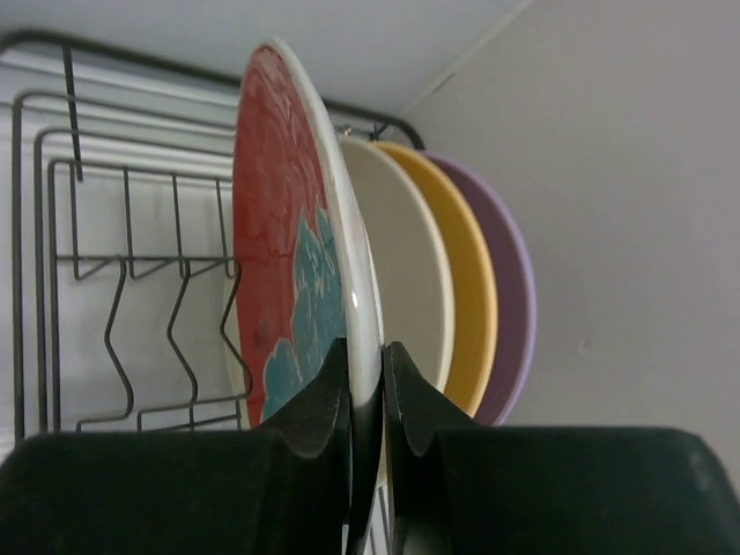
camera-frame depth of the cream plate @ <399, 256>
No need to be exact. About 21 cm.
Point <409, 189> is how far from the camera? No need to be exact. Point <409, 189> sits about 21 cm away.
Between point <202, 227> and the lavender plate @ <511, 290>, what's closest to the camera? It's the lavender plate @ <511, 290>.
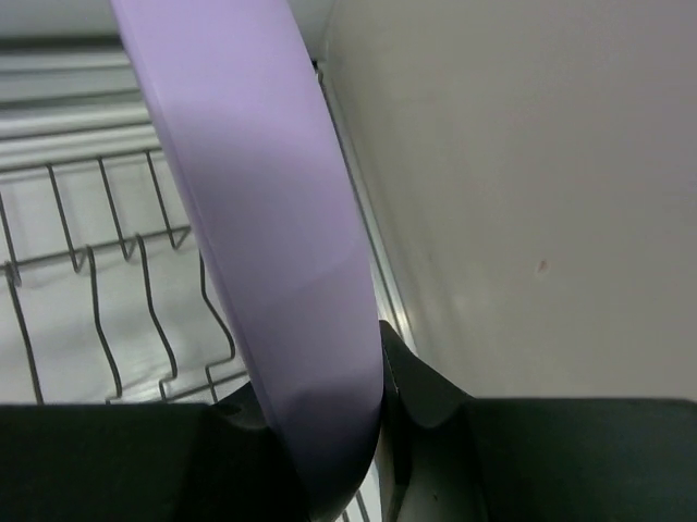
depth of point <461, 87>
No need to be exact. About 26 cm.
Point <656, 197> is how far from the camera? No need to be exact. Point <656, 197> sits about 17 cm away.
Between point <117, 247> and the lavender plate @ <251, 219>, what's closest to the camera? It's the lavender plate @ <251, 219>.
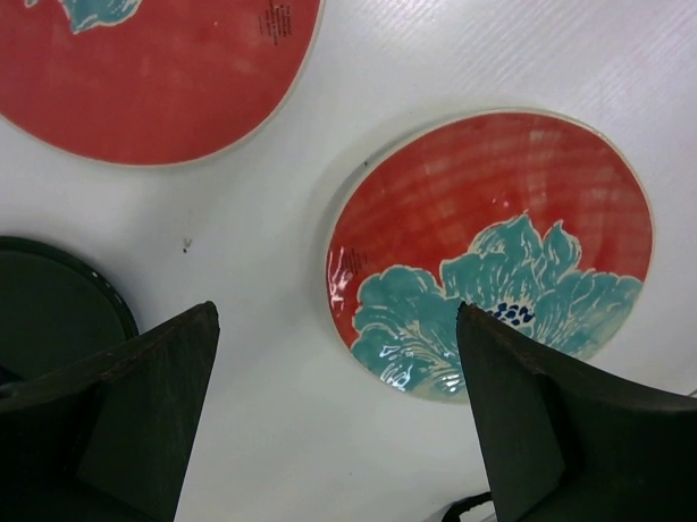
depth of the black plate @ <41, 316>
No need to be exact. About 32 cm.
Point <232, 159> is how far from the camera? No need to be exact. Point <232, 159> sits about 28 cm away.
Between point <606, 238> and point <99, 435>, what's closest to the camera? It's point <99, 435>.
